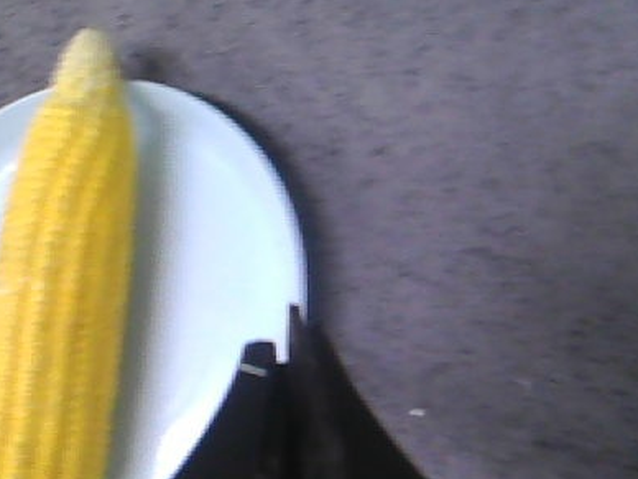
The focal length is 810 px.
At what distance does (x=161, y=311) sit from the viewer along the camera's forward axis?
1.032ft

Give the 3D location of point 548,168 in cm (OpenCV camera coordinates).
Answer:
(8.1, -2.5, 29.2)

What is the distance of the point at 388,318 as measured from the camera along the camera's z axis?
11.61 inches

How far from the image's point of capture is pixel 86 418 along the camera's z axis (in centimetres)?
27.7

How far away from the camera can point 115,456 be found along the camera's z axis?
30.8cm

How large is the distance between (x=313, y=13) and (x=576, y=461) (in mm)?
190

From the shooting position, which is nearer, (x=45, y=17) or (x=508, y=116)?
(x=508, y=116)

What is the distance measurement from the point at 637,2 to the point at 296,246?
0.496 ft

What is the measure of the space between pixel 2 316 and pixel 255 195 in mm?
97

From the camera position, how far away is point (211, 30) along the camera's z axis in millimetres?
334

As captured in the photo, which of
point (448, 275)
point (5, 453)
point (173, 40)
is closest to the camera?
point (5, 453)

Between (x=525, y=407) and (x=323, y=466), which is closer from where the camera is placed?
(x=323, y=466)

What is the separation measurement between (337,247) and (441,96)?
69 mm

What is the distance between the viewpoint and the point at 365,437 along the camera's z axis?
8.8 centimetres

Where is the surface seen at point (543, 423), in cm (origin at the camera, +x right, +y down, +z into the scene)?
(7.3, 6.0, 27.6)

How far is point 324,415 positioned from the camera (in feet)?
0.301

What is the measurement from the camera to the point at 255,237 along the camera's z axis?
0.987 feet

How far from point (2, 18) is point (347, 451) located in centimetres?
33.5

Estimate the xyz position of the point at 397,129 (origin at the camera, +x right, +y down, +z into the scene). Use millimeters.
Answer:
(30, -42, 308)

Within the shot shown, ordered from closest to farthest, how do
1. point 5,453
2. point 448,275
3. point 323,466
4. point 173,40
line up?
point 323,466 → point 5,453 → point 448,275 → point 173,40

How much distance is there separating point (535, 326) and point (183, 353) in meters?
0.128

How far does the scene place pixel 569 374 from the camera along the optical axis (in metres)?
0.277

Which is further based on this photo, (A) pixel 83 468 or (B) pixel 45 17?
(B) pixel 45 17
